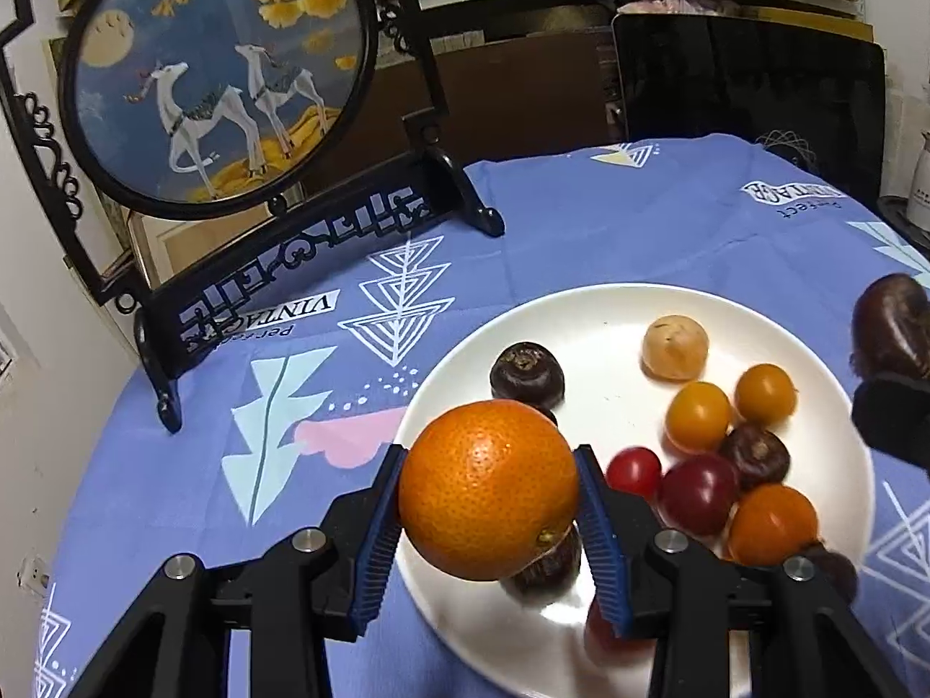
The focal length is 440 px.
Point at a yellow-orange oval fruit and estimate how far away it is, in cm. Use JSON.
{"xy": [488, 483], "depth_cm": 8.7}
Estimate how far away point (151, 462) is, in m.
0.296
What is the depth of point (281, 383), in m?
0.334
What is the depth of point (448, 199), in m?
0.478
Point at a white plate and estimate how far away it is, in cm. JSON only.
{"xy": [528, 652], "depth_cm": 15.5}
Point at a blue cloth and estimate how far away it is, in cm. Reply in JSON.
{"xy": [292, 418], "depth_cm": 30.4}
